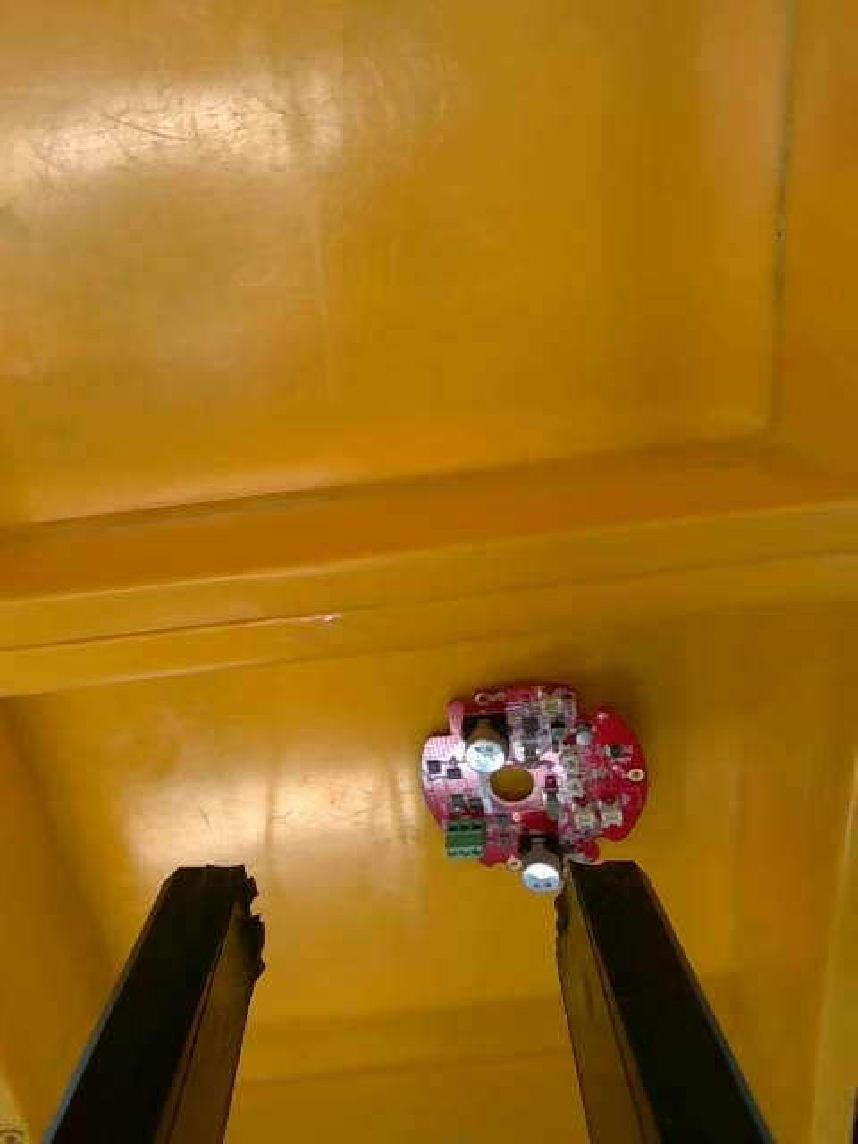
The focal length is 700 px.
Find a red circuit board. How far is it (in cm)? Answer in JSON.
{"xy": [581, 780], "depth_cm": 28.2}
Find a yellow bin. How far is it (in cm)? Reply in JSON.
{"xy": [294, 395], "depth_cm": 24.2}
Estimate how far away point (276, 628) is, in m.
0.202
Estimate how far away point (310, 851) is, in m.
0.309
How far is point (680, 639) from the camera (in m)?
0.274
